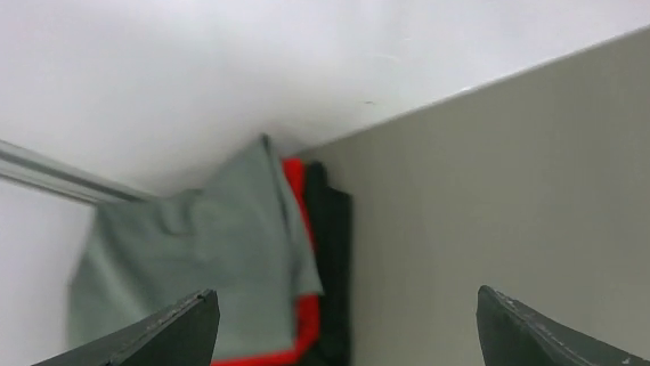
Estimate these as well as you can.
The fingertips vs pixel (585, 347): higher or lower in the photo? higher
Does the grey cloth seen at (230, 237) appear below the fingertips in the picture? no
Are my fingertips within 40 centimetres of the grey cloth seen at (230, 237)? yes
